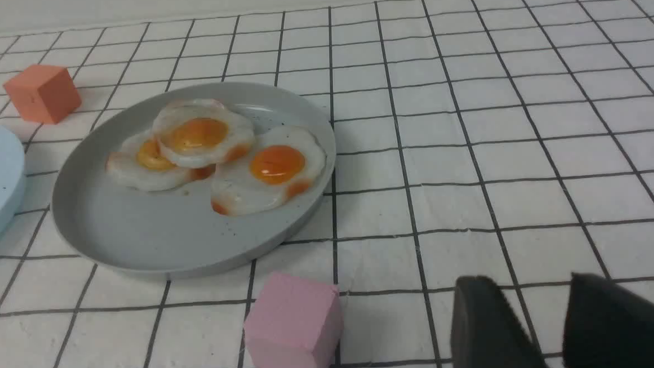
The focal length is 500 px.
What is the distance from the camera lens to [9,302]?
28.7cm

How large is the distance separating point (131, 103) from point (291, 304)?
281 mm

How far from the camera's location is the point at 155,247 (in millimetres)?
306

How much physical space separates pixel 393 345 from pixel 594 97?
0.836ft

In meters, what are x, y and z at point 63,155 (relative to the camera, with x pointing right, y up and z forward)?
(-0.200, 0.021, 0.385)

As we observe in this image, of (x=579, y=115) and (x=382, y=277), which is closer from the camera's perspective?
(x=382, y=277)

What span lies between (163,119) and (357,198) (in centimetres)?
16.3

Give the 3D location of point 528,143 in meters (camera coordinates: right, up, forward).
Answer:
(0.137, 0.027, 0.344)

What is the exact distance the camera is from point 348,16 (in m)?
0.514

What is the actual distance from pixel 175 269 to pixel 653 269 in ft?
0.827

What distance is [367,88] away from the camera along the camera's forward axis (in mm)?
414

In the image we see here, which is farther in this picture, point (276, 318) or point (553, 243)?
point (553, 243)

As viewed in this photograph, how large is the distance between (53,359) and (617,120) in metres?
0.379

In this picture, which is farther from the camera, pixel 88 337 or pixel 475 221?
pixel 475 221

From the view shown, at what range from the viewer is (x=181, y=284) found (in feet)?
0.934

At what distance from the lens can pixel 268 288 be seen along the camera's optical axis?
0.776 feet

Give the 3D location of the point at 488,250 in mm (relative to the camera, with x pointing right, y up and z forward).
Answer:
(90, -37, 281)

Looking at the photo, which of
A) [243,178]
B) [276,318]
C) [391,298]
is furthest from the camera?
[243,178]

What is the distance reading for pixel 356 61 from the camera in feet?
1.465

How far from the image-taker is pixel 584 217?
0.292 meters

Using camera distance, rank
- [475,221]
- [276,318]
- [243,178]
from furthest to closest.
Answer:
[243,178], [475,221], [276,318]

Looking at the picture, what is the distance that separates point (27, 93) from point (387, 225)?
0.308m

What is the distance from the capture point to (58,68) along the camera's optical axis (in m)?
0.418
